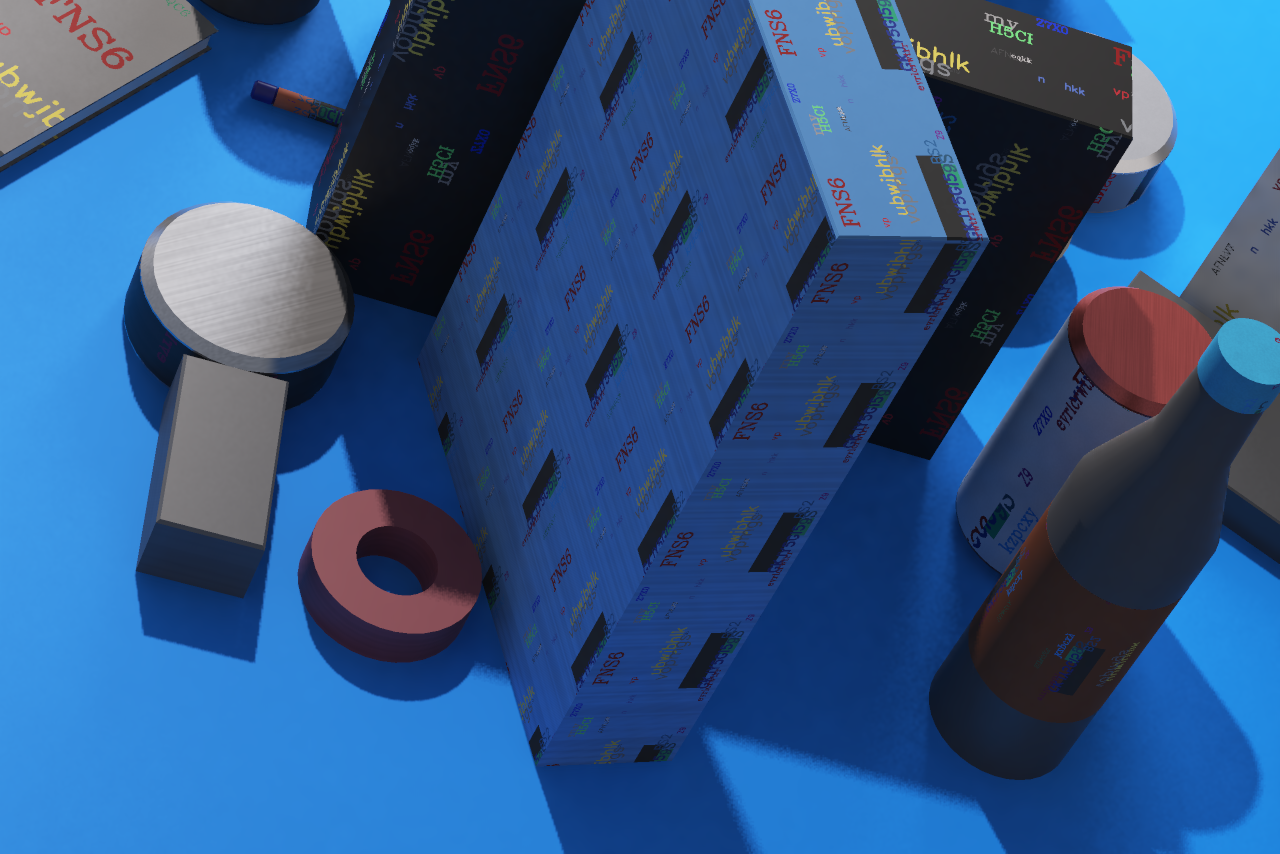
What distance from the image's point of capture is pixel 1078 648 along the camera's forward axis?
155.5cm

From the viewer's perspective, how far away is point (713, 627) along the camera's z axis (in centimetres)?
149.7

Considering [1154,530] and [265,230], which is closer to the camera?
[1154,530]

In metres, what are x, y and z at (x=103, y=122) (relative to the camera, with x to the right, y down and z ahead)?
(-0.215, -0.122, 1.673)

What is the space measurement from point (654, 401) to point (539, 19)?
175 mm

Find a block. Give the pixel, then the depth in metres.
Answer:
(213, 477), 1.536 metres

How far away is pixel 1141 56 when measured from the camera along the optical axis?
1.92 m

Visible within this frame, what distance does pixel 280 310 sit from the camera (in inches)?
62.78

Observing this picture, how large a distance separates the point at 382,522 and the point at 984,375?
0.31 metres

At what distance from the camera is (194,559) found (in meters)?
1.53

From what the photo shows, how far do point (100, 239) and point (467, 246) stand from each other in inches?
5.66

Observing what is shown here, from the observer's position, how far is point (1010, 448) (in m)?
1.65

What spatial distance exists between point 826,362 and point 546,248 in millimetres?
187

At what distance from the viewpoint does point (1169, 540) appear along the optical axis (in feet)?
4.96

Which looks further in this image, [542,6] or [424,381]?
[424,381]

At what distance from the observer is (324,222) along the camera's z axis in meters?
1.63

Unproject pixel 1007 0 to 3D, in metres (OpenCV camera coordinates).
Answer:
(0.168, -0.195, 1.910)

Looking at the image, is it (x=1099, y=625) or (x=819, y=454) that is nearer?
(x=819, y=454)
